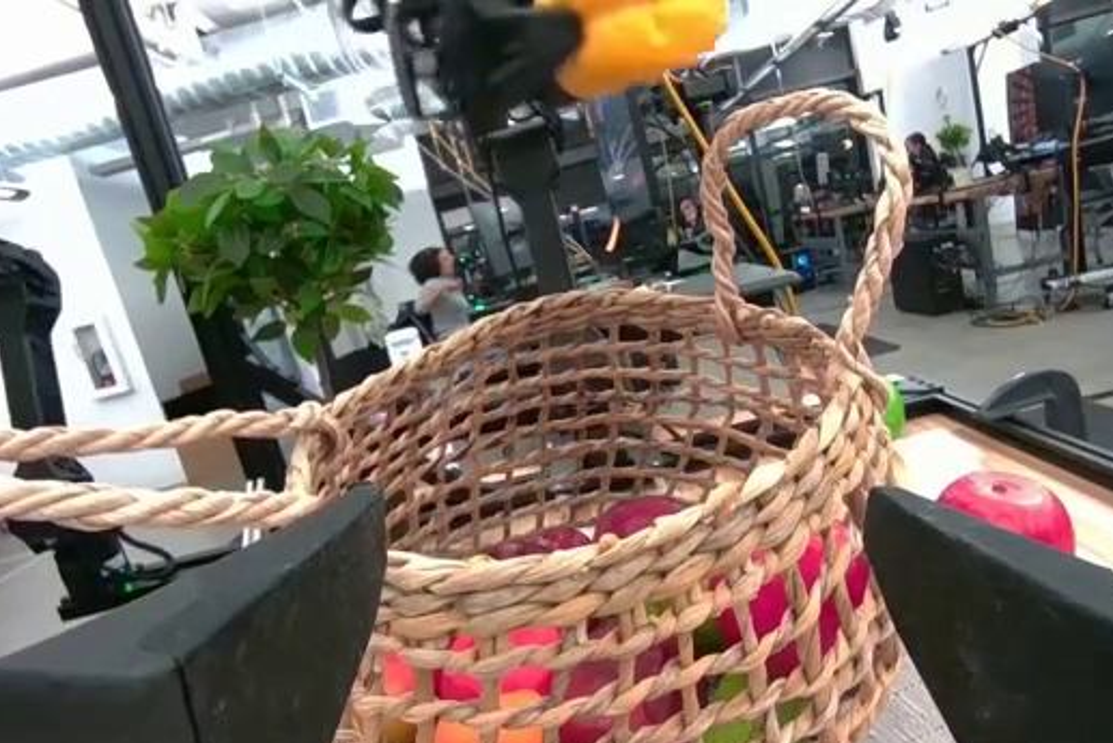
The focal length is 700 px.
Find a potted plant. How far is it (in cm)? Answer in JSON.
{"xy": [268, 235], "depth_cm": 56.4}
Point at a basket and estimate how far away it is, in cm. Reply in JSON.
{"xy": [612, 395], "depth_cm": 48.0}
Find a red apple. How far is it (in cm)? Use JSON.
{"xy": [1004, 498], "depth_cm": 39.7}
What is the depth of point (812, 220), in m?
5.439
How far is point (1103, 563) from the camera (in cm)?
42.1
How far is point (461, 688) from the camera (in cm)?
21.2
